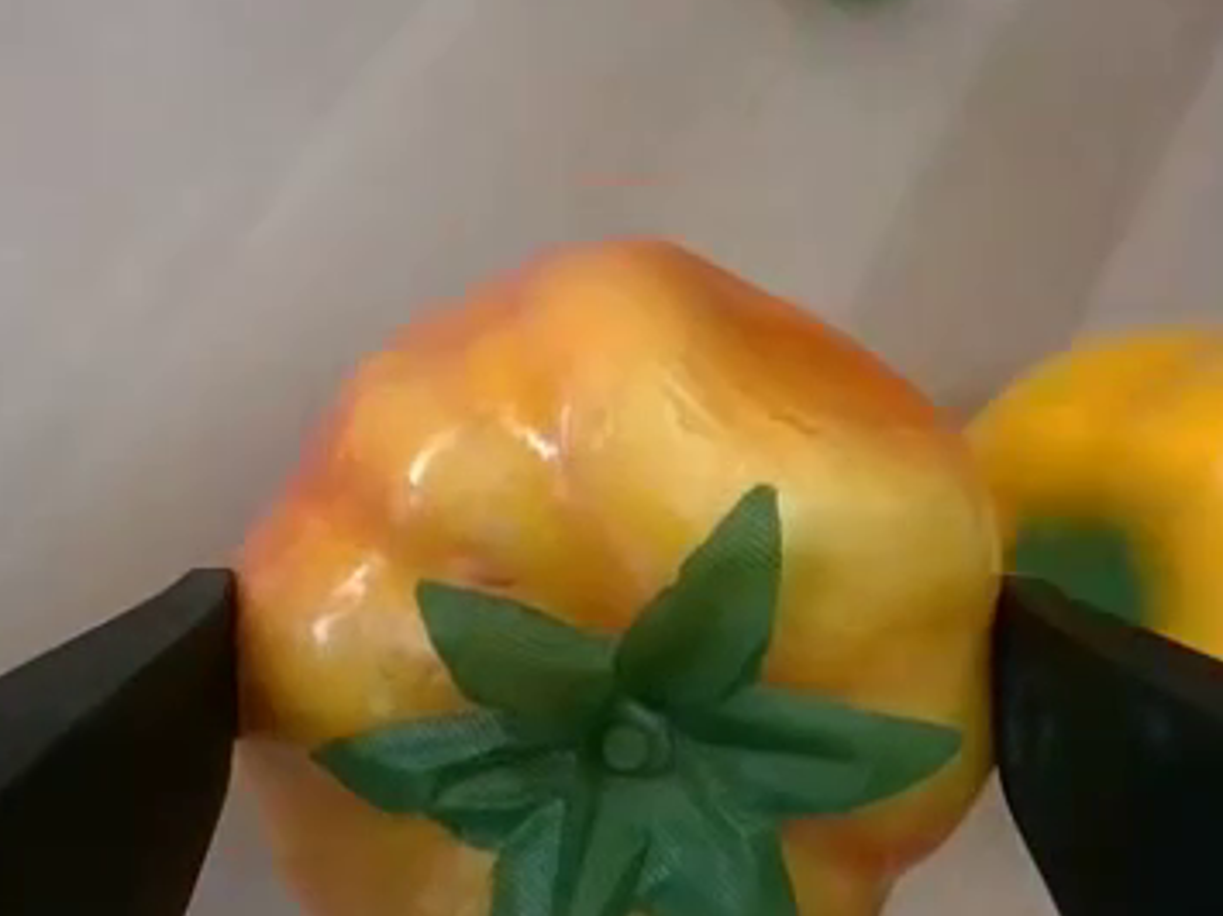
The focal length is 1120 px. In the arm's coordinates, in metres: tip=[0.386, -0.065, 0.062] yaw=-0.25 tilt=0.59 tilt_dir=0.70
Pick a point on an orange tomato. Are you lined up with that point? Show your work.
Orange tomato: pixel (611, 618)
Where the gripper would land: (577, 625)
Gap right in the picture ~ -0.007 m, after correcting for the viewing angle (in raw pixels, the point is right of the landing spot)
Gap up in the picture ~ 0.002 m
Picture right, in the arm's axes = (cos(yaw), sin(yaw)) = (cos(-0.25), sin(-0.25)) = (0.969, -0.247)
Picture up, in the arm's axes = (-sin(yaw), cos(yaw)) = (0.247, 0.969)
Move = gap right * picture right + gap up * picture up = -0.007 * (0.969, -0.247) + 0.002 * (0.247, 0.969) = (-0.006, 0.004) m
New position = tip + move = (0.386, -0.065) + (-0.006, 0.004) = (0.380, -0.061) m
Distance to move = sqrt((-0.006)**2 + 0.004**2) = 0.007 m
Lined up (within 0.02 m)? 0.007 < 0.02, so yes
